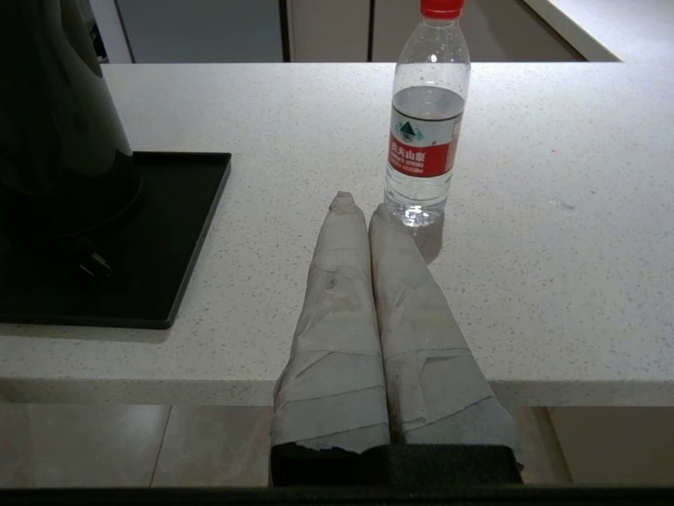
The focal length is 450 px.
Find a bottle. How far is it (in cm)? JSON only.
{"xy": [430, 92], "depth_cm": 35.6}
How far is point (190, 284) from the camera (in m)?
0.402
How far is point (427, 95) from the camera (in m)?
0.357
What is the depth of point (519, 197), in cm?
47.7
